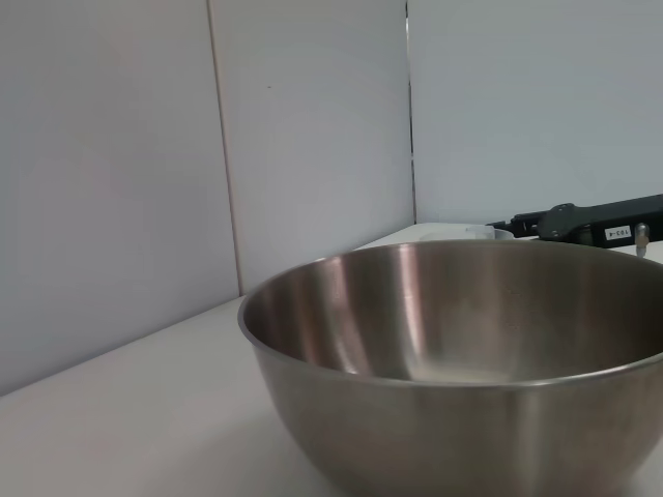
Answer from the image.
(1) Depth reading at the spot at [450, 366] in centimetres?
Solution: 39.7
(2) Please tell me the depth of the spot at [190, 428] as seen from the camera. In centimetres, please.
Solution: 38.2
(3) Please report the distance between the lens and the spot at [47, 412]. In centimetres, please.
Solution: 41.9
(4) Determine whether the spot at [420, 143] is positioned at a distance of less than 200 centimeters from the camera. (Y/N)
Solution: Y
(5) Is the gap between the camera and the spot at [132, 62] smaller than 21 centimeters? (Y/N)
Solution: N
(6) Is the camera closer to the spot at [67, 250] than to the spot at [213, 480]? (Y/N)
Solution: N
